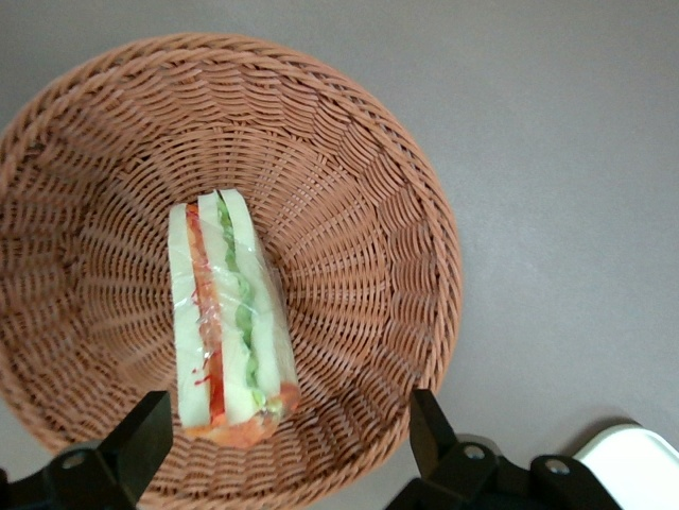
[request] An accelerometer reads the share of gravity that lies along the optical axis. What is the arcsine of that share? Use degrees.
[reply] About 81 degrees.
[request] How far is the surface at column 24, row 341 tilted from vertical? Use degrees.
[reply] About 30 degrees.
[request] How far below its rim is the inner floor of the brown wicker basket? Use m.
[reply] About 0.043 meters.
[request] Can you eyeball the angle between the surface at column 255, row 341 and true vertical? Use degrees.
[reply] About 40 degrees.
